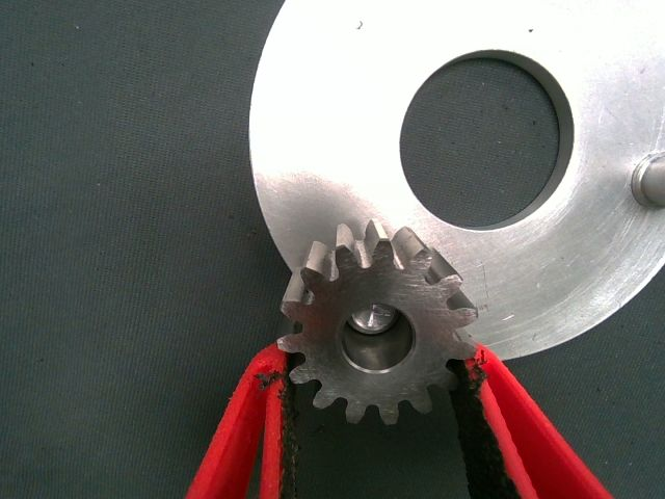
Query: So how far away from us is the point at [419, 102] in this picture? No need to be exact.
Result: 12 cm
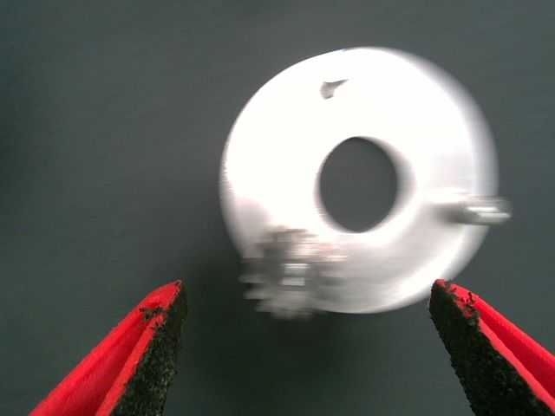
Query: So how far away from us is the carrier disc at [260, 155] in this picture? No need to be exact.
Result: 16 cm
